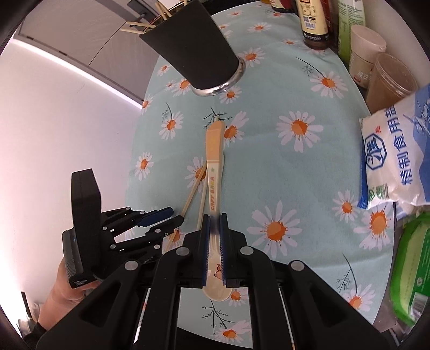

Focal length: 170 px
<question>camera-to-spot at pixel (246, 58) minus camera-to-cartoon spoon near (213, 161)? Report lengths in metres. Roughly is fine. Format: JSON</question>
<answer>{"result_m": 0.13}</answer>
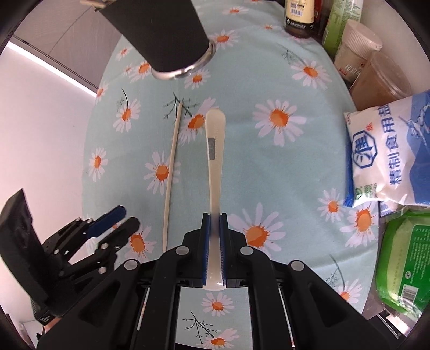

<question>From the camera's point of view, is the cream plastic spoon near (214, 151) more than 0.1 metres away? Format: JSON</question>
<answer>{"result": true}</answer>
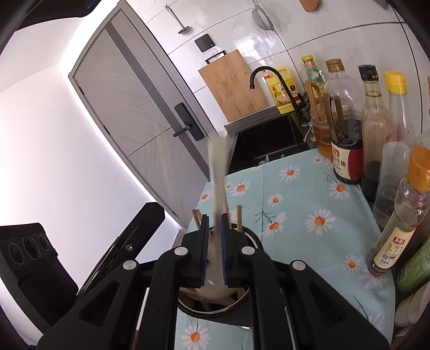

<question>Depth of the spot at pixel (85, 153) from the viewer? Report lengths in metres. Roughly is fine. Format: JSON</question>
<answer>{"result_m": 1.10}</answer>
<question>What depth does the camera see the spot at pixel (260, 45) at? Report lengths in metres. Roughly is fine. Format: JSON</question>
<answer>{"result_m": 0.62}</answer>
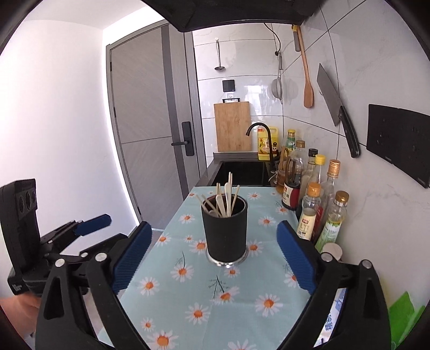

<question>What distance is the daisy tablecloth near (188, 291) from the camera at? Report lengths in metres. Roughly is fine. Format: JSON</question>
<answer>{"result_m": 0.32}</answer>
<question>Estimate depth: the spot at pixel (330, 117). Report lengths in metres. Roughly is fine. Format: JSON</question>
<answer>{"result_m": 0.36}</answer>
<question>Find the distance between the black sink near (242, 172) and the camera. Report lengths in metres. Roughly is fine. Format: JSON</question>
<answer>{"result_m": 1.18}</answer>
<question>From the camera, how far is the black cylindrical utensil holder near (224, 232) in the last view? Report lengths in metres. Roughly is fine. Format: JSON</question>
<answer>{"result_m": 0.35}</answer>
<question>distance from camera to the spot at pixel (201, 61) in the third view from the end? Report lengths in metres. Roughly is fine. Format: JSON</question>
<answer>{"result_m": 0.22}</answer>
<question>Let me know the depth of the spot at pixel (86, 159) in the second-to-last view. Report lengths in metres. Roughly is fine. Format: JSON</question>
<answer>{"result_m": 1.10}</answer>
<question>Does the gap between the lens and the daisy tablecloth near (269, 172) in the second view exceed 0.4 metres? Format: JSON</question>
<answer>{"result": false}</answer>
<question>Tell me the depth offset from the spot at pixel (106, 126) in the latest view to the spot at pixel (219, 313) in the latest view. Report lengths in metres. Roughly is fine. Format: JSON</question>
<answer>{"result_m": -1.07}</answer>
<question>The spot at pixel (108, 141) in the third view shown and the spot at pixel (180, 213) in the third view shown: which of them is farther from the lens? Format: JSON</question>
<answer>{"result": "spot at pixel (180, 213) in the third view shown"}</answer>
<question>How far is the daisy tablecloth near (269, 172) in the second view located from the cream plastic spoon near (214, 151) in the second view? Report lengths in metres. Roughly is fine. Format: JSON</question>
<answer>{"result_m": 0.08}</answer>
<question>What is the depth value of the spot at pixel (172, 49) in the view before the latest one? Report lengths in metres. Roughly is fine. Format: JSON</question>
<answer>{"result_m": 0.72}</answer>
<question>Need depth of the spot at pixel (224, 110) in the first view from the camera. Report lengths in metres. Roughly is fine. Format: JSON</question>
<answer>{"result_m": 0.25}</answer>
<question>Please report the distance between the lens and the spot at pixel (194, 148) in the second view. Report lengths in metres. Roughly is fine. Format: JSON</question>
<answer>{"result_m": 0.20}</answer>
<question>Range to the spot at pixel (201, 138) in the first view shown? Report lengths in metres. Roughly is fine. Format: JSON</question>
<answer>{"result_m": 0.26}</answer>
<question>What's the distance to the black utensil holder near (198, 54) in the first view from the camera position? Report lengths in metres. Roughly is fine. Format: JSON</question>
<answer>{"result_m": 0.19}</answer>
